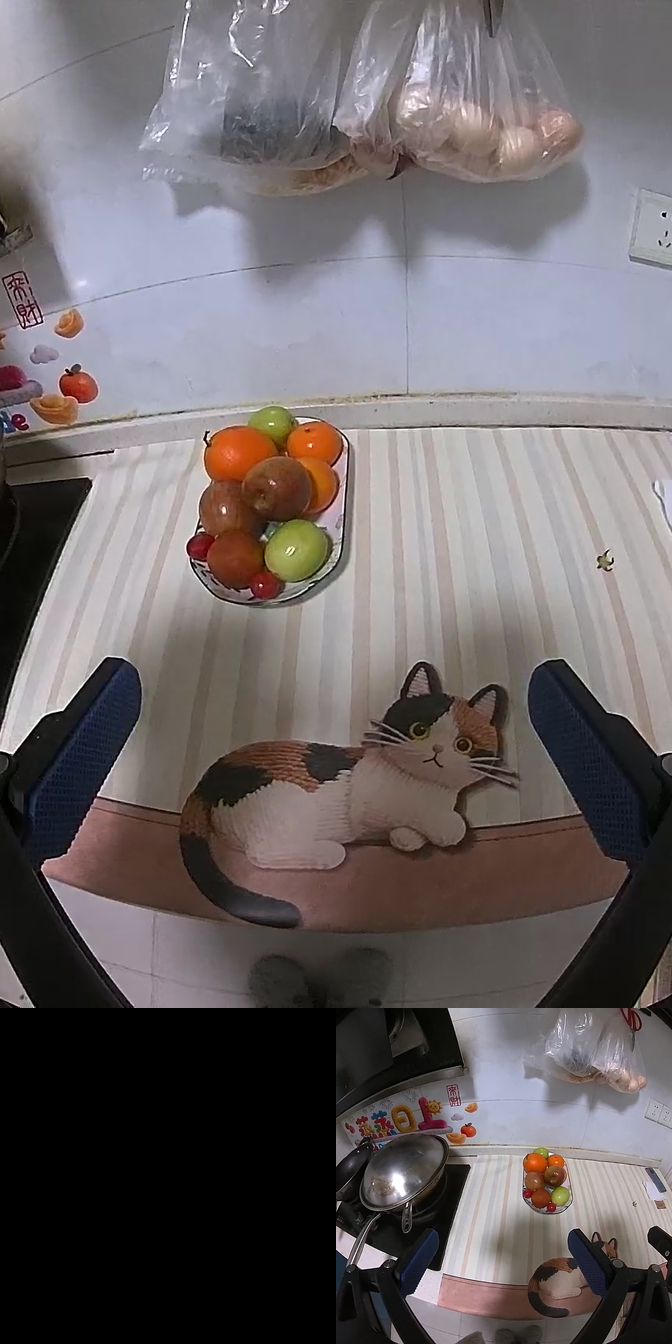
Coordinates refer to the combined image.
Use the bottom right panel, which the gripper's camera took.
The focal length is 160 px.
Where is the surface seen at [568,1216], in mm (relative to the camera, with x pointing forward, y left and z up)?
(439, -195, -119)

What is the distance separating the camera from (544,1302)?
0.275m

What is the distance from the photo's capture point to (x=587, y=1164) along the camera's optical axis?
0.592 metres

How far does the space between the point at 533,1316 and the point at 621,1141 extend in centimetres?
69.4

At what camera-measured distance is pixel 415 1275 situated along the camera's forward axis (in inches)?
2.64

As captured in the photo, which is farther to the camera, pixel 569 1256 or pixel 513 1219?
pixel 513 1219

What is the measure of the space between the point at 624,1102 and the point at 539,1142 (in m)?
0.378

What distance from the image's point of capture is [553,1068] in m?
0.342

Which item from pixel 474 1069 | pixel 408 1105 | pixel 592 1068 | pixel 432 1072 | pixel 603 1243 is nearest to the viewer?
pixel 592 1068

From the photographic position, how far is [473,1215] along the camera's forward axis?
1.505 ft

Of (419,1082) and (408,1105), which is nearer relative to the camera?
(419,1082)

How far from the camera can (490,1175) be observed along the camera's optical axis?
0.569m

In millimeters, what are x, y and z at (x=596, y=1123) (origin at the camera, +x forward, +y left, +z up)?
(495, -343, 198)

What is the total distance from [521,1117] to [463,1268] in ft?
1.648

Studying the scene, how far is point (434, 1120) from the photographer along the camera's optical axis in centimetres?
54.7

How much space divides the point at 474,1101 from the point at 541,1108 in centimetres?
22.6

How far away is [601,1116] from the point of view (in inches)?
18.49
